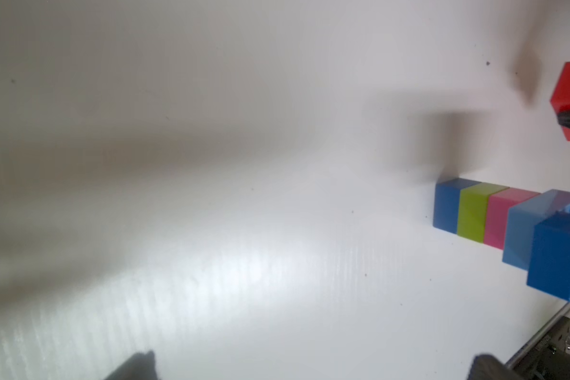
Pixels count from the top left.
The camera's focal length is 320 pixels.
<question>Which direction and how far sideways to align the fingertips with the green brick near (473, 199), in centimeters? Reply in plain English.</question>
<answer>10.6 cm to the right.</answer>
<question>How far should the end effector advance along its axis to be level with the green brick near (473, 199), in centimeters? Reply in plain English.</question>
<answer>Still 12.4 cm.</answer>
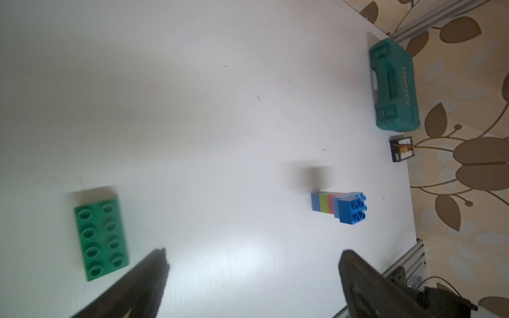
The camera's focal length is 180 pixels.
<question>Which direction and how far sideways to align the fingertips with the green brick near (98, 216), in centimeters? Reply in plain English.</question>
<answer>14.5 cm to the left.</answer>
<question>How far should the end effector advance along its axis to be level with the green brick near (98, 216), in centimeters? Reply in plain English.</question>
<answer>Still 6.2 cm.</answer>
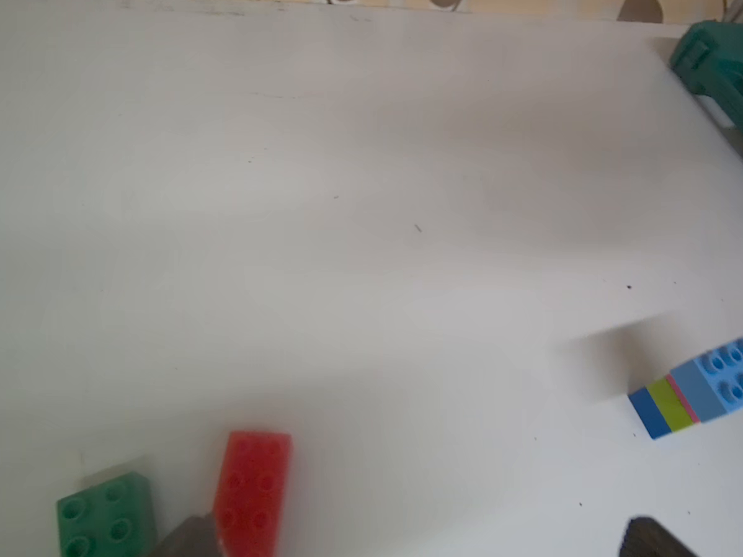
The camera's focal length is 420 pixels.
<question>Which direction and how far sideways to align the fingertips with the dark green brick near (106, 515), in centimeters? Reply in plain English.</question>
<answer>14.4 cm to the left.</answer>
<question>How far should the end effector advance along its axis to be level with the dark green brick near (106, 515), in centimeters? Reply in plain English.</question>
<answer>Still 6.7 cm.</answer>
